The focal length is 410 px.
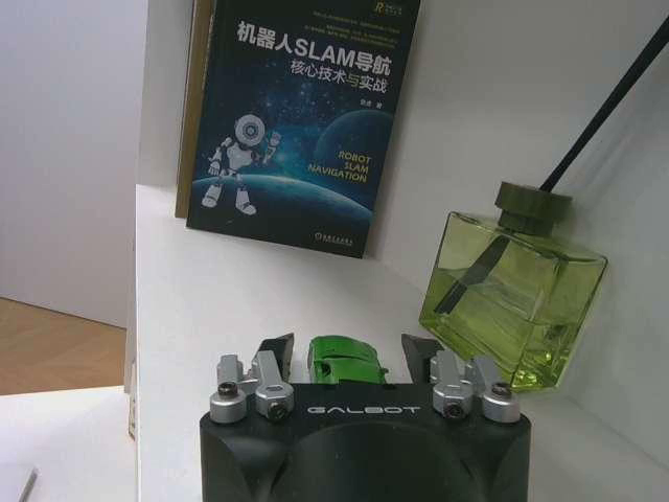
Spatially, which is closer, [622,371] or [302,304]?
[622,371]

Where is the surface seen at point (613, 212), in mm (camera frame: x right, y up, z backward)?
(160, 24, -229)

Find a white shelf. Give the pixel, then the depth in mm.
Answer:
(225, 303), 276 mm

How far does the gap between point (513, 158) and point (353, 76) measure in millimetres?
181

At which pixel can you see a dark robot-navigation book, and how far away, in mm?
[298, 126], 400 mm

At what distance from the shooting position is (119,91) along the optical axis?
1.764 metres

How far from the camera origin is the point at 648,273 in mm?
212

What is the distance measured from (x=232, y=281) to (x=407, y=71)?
0.878ft

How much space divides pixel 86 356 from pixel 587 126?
2.306 m

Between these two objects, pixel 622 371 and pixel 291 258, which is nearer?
pixel 622 371

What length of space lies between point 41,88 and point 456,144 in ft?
6.783

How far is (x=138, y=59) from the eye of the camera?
67.84 inches

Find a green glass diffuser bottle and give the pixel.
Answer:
[511, 294]

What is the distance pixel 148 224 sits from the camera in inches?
15.95

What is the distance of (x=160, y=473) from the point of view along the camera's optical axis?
0.144 metres

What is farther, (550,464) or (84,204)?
(84,204)

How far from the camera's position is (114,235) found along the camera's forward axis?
6.502 feet

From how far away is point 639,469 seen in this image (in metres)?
0.199

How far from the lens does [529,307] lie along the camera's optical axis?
0.733ft

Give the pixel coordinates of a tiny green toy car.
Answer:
[345,362]

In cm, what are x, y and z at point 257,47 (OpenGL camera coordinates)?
(-6.7, 19.4, -38.0)
